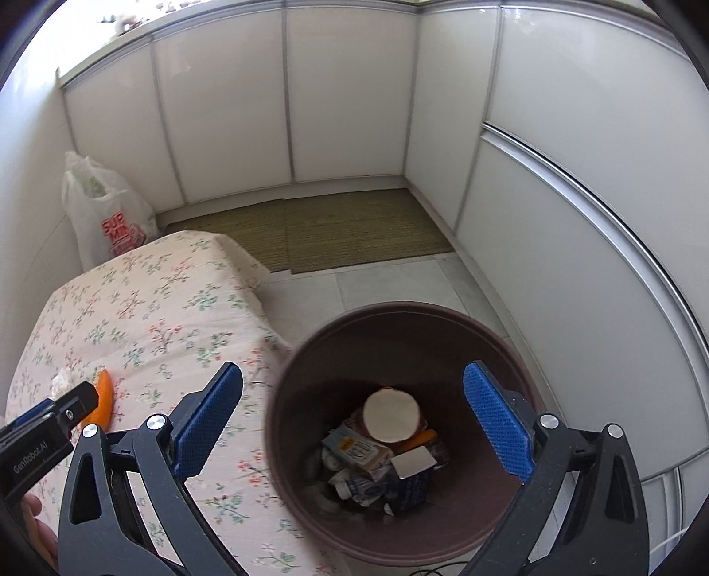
Which of the point at (360, 220) and the point at (442, 299) is at the front, depth-wise?
point at (442, 299)
How big is the depth gap between the point at (319, 197) and the point at (526, 327), in cm? Just the number.
50.4
How far from the camera would you say the point at (461, 449) is, in cm? Just the number.
33.3
How far does the camera sit from the point at (463, 251), in cm? Just the number.
73.0
Quick one: depth of the point at (321, 136), in cm? Just the number.
78.5
